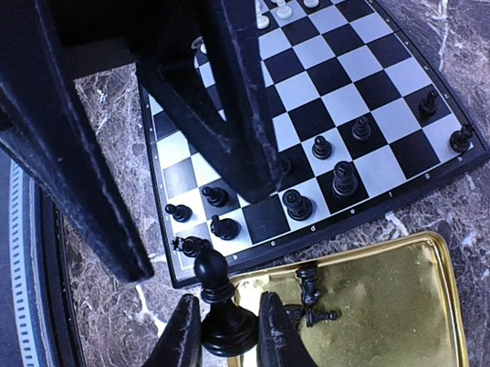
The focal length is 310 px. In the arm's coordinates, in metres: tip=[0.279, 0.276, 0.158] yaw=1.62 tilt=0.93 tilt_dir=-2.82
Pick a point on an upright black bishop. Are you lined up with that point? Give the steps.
Upright black bishop: at (221, 312)
Where the gripper would land if lowered vertically: (229, 307)
Offset right in the image ≈ 0.003 m
Offset up in the image ≈ 0.000 m
Image right, in the arm's axes = (cos(yaw), sin(yaw)) = (cos(1.62), sin(1.62)) = (-0.049, 0.999)
Image up, in the arm's axes = (-sin(yaw), cos(yaw)) = (-0.999, -0.049)
Move = offset right · image right + offset up · image up = 0.003 · (-0.049, 0.999) + 0.000 · (-0.999, -0.049) = (0.000, 0.003) m
New position = tip + move = (0.279, 0.276) + (0.000, 0.003) = (0.279, 0.279) m
Length of the move = √(0.000² + 0.003²) = 0.003 m
Lined up (within 0.02 m)? 0.003 < 0.02, so yes
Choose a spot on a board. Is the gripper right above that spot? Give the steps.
Board: at (382, 66)
Where the gripper would land if lowered vertically: (229, 307)
Offset right in the image ≈ 0.097 m
Offset up in the image ≈ 0.175 m
Image right, in the arm's axes = (cos(yaw), sin(yaw)) = (cos(1.62), sin(1.62)) = (-0.049, 0.999)
Image up, in the arm's axes = (-sin(yaw), cos(yaw)) = (-0.999, -0.049)
Move = offset right · image right + offset up · image up = 0.097 · (-0.049, 0.999) + 0.175 · (-0.999, -0.049) = (-0.180, 0.088) m
New position = tip + move = (0.279, 0.276) + (-0.180, 0.088) = (0.099, 0.364) m
Length of the move = √((-0.180)² + 0.088²) = 0.200 m
Lined up (within 0.02 m)? 0.200 ≥ 0.02, so no
